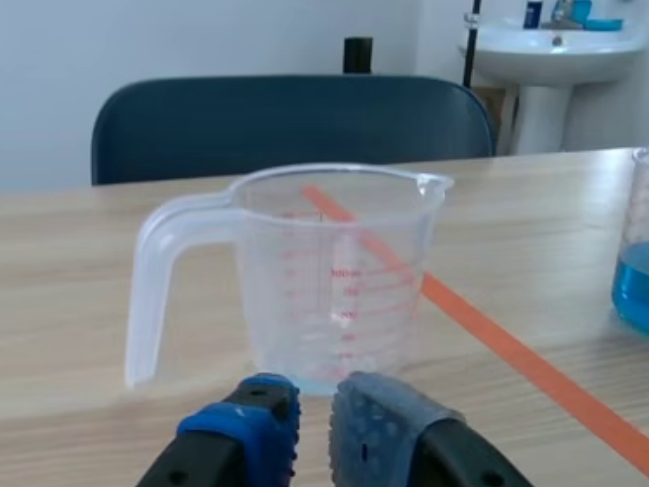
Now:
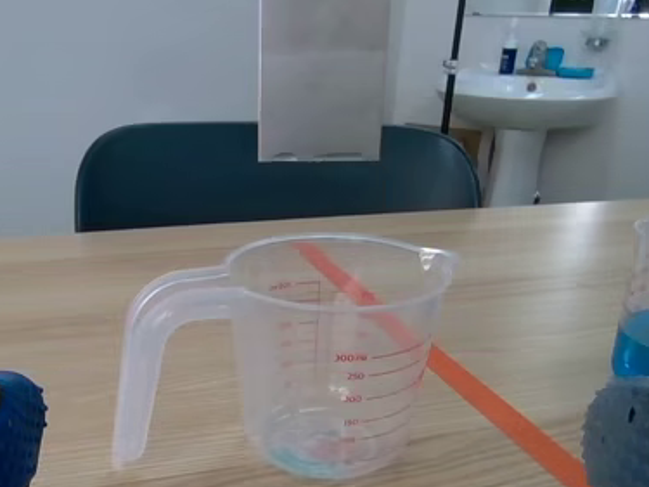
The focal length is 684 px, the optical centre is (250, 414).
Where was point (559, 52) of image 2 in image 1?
[587, 4]
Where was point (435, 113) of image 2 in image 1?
[456, 70]
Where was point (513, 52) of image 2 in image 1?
[538, 6]
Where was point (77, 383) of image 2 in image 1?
[92, 318]
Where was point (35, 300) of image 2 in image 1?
[53, 246]
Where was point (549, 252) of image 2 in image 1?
[560, 196]
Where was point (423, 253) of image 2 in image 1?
[419, 179]
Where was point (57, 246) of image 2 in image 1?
[73, 199]
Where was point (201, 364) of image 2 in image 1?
[212, 301]
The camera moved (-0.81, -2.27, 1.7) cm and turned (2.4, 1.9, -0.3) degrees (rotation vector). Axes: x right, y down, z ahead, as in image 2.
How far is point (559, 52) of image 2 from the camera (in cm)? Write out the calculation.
Same point in image 1: (587, 4)
Lens distortion: too large to triangulate
Estimated depth ≈ 236.4 cm
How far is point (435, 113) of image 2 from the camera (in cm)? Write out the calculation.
Same point in image 1: (456, 70)
Lens distortion: small
With the camera's turn undone = (456, 70) rotated by (-2.4, -1.9, 0.3) degrees = (429, 109)
Parallax in x = 429 - 435 = -6 px, too small to triangulate
Estimated depth ≈ 236.7 cm
